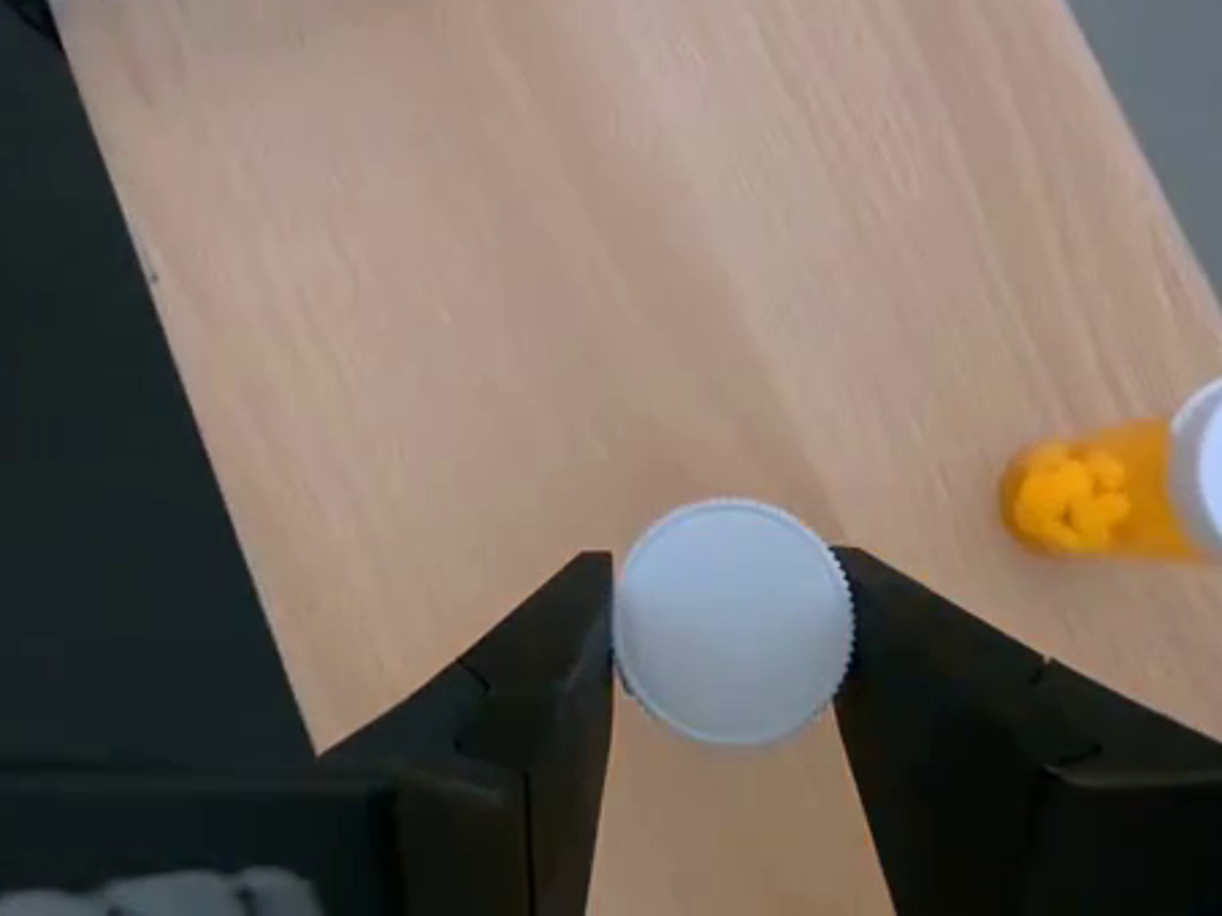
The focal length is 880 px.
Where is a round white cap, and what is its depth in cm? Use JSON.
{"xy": [732, 621], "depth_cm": 10.2}
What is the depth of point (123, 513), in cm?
18.8
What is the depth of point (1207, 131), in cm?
108.9
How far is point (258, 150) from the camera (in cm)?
17.9
